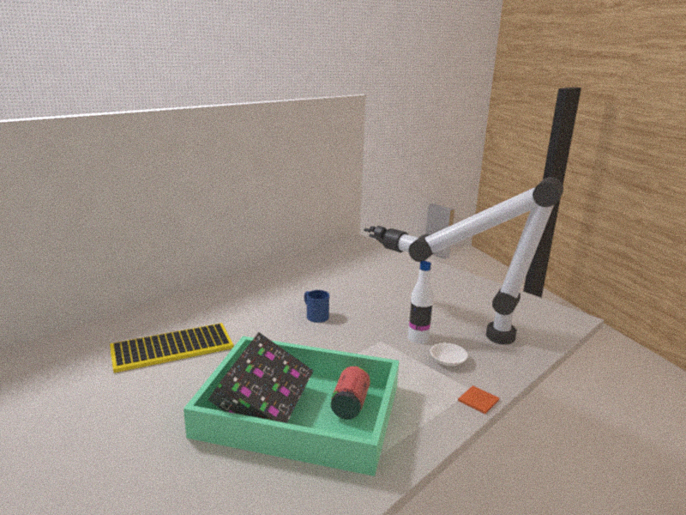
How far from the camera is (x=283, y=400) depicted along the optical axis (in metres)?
1.141

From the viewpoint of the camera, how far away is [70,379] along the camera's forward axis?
1297 mm

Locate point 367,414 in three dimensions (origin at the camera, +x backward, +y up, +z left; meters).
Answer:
(-1.207, -0.351, -0.055)

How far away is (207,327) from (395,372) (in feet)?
1.903

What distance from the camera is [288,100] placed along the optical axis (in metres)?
1.850

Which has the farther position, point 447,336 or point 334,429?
point 447,336

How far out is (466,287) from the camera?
6.085 ft

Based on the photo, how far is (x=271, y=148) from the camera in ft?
6.089

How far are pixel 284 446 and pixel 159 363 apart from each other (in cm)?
47.4

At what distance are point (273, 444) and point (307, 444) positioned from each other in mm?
71

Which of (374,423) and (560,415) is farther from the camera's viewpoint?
(560,415)

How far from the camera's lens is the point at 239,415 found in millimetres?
1082

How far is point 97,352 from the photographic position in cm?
141.1

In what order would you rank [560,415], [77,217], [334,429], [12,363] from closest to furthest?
[334,429] < [12,363] < [77,217] < [560,415]

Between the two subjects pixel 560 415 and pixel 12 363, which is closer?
pixel 12 363

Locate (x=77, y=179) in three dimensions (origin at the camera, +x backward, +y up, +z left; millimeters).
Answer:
(-1423, 205, 702)

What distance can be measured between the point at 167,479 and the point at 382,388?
1.706ft

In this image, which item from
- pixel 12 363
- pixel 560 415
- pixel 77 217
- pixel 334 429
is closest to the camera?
pixel 334 429

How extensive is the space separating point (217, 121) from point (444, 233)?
30.93 inches

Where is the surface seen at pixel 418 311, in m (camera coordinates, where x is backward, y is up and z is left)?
(-1.465, -0.146, -0.204)

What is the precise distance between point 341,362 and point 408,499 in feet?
1.234

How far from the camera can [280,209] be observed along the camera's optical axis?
6.454ft

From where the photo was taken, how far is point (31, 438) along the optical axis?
1.109 metres
